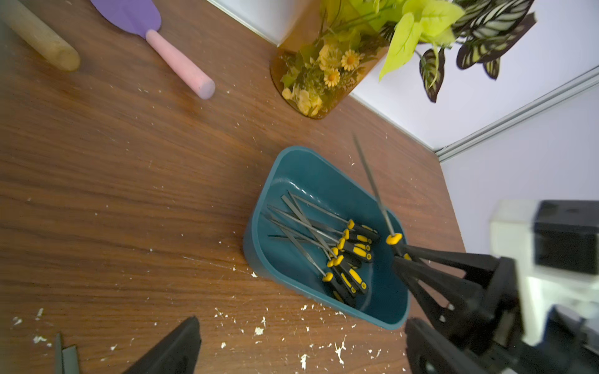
Query: Tell me whether the purple trowel is left or right of the end effector.
Result: left
Query: Are the gripper fingertips closer than 80cm to the amber plant jar?
Result: Yes
Query: What's the z-distance of the purple trowel from the camera? Report lengths in cm. Number only.
Result: 26.8
